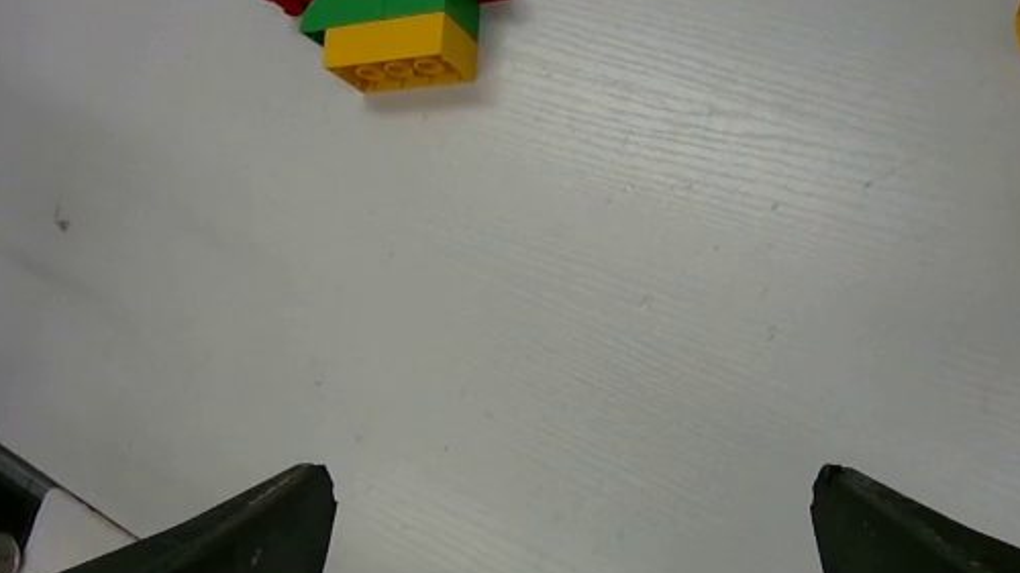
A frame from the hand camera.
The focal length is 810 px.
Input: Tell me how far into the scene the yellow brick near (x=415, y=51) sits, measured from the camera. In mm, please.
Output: ~352 mm
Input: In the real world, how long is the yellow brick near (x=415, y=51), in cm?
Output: ~7.0 cm
